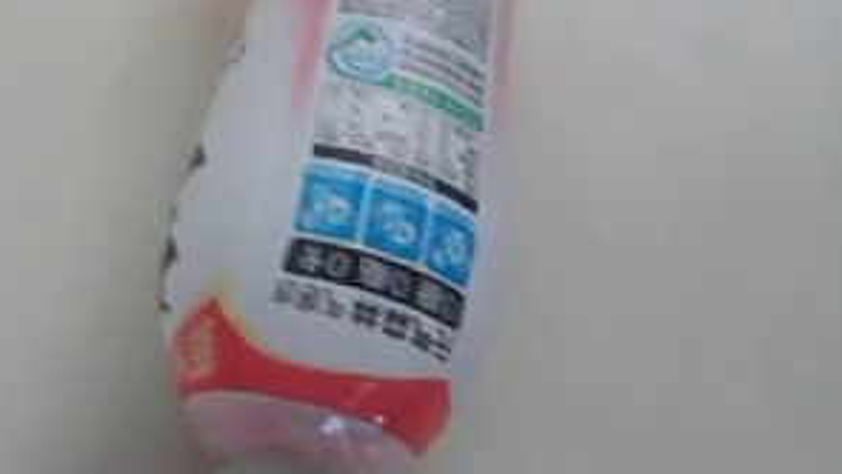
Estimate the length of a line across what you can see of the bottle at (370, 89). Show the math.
Physical span ≈ 5.3 cm
Opposite edges: (230, 63), (493, 113)
Apparent span = √((493 − 230)² + (113 − 63)²) = 268 px
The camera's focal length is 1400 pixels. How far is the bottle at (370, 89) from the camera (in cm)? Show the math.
Distance from the camera = focal length × physical span / apparent span = 1400 × 5.3 / 268 = 27.7 cm
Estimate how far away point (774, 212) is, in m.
0.337
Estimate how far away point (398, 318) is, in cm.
25.0
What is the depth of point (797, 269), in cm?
33.2
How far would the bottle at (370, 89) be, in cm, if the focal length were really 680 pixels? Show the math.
Distance from the camera = focal length × physical span / apparent span = 680 × 5.3 / 268 = 13.4 cm
